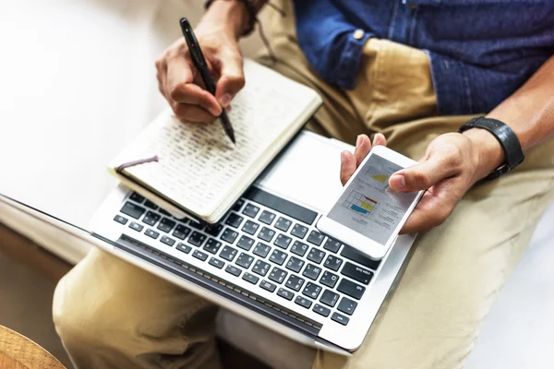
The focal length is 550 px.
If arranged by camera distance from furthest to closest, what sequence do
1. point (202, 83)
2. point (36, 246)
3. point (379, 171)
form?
point (36, 246) → point (202, 83) → point (379, 171)

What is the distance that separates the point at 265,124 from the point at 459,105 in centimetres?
27

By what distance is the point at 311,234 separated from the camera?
26.4 inches

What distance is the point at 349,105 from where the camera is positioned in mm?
851

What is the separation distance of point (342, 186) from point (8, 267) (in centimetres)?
76

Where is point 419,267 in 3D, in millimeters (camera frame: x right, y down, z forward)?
(173, 101, 667)

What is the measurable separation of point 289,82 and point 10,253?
62 centimetres

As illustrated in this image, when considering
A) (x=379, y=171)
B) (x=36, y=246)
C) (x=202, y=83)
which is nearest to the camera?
(x=379, y=171)

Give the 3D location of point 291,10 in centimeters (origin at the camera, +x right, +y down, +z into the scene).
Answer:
(2, -28, 90)

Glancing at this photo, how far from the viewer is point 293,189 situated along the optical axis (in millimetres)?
707

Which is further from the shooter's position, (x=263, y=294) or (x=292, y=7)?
(x=292, y=7)

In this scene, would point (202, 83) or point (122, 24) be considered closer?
point (202, 83)

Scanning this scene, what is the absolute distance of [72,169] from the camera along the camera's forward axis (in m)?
0.83

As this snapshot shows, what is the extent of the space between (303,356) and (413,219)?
272 millimetres

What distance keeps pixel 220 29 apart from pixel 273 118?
183mm

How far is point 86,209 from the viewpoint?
785mm

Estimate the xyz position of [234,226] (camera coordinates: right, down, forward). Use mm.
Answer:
(-53, 52, 683)

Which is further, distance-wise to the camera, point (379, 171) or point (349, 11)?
point (349, 11)

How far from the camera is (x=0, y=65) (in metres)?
0.88

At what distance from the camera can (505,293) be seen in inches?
29.8

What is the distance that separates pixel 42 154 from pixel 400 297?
0.56 meters

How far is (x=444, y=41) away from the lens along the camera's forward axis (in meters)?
0.76

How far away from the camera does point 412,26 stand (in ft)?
2.50
